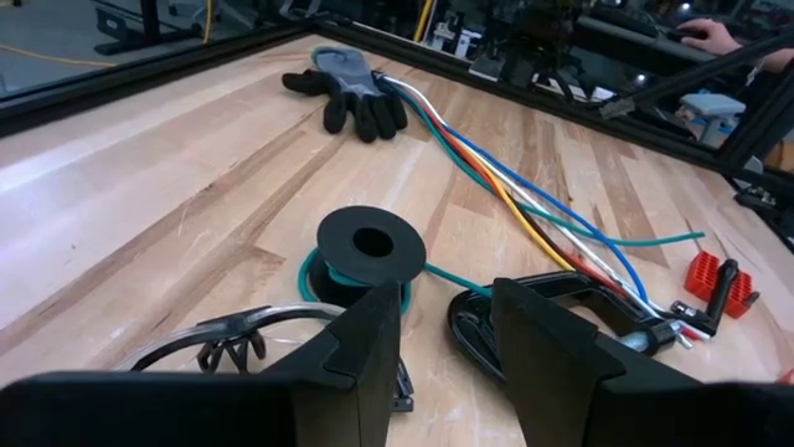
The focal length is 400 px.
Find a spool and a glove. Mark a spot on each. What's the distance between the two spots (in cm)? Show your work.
Spool: pixel (381, 246), depth ≈ 26.0 cm
Glove: pixel (340, 78), depth ≈ 52.5 cm
Offset across the image ≈ 21.7 cm
Depth offset = 52.5 - 26.0 = 26.5 cm
Total distance = √(offset across the image² + depth offset²) = √(21.7² + 26.5²) = 34.3 cm
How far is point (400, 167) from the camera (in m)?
0.41
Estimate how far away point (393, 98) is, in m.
0.49
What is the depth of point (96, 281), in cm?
21.8
